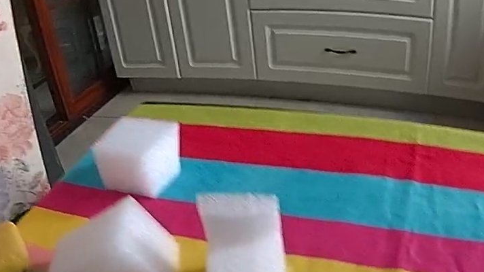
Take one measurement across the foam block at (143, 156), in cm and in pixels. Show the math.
Physical size ≈ 8.5 cm
Endpoints: (92, 152), (179, 160)
Size in pixels = √((179 − 92)² + (160 − 152)²) = 87 px
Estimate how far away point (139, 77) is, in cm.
204.5
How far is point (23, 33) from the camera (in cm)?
176.4
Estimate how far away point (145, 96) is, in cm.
209.5
